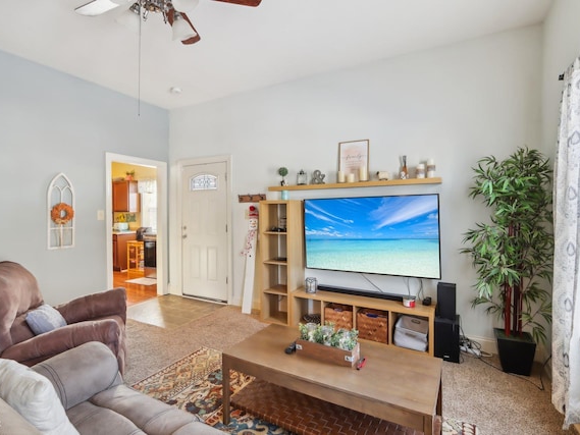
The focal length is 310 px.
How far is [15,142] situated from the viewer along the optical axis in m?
3.11

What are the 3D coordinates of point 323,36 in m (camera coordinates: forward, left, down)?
(2.84, -0.30, -1.63)

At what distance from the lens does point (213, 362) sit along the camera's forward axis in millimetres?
2643

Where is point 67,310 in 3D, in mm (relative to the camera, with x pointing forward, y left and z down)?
(2413, 1752, 730)

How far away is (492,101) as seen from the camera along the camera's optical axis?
9.41 ft

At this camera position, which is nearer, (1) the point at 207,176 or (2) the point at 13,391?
(2) the point at 13,391

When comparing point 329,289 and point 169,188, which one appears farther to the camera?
point 169,188

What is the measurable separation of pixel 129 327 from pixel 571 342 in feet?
12.5

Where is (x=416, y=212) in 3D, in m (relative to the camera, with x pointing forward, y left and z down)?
(2.97, -1.17, -0.05)

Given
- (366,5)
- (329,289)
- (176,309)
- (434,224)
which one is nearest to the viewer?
(366,5)

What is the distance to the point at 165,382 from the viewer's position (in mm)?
2317

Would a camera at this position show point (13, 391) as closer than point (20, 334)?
Yes

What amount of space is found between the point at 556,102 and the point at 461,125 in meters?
0.68

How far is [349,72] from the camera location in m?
3.48

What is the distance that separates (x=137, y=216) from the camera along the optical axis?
756 centimetres

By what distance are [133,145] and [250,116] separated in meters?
1.68

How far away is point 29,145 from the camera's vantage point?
320cm

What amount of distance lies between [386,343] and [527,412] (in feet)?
3.66

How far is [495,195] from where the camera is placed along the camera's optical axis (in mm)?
2522

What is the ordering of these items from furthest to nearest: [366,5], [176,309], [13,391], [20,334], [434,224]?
[176,309] > [434,224] > [366,5] > [20,334] > [13,391]

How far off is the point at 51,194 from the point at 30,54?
1.42 metres

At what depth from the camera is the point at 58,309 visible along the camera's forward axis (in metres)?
2.46

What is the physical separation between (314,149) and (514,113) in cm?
189
